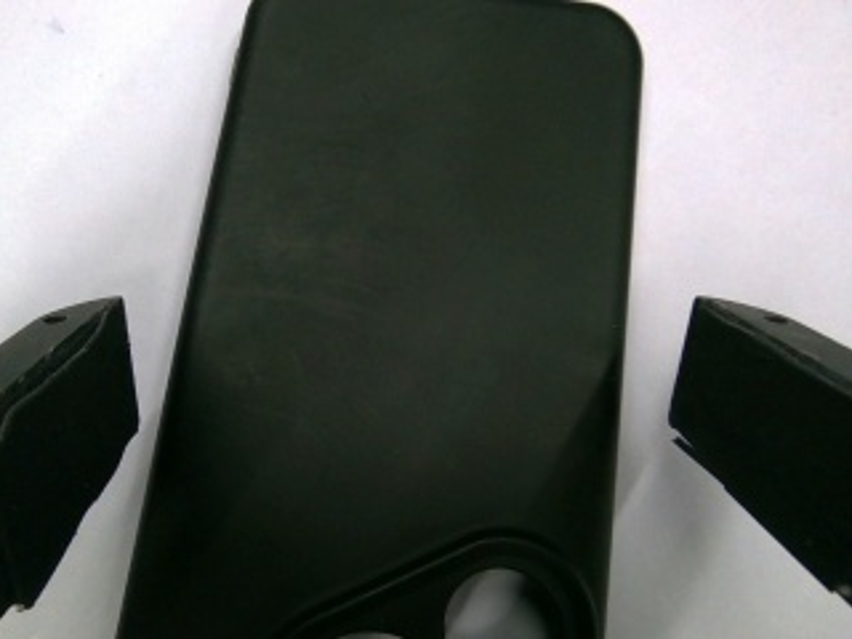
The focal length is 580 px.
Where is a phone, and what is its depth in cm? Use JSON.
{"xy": [384, 461], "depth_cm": 9.7}
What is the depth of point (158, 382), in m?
0.110
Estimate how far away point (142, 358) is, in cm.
11.0
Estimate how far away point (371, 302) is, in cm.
10.4
